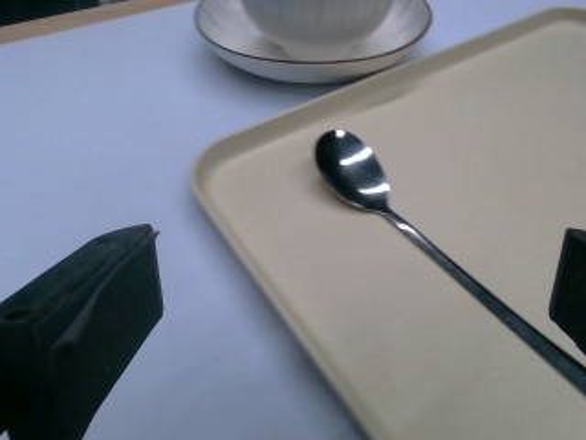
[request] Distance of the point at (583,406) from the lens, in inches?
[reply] 5.6 inches
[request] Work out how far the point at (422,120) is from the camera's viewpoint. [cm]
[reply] 25.6 centimetres
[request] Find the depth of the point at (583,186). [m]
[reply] 0.214 metres
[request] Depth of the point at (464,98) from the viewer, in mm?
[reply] 271 millimetres
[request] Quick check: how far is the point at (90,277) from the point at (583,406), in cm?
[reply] 17.2 centimetres
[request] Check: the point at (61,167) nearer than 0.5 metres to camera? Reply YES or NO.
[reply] YES
